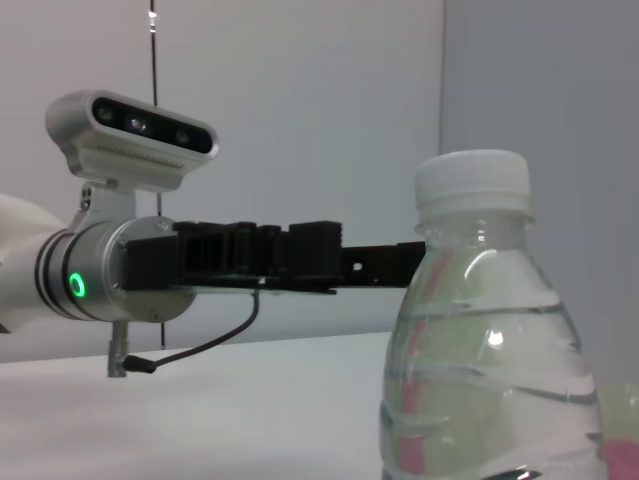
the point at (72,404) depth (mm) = 578
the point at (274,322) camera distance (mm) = 811
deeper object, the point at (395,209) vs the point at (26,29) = point at (395,209)
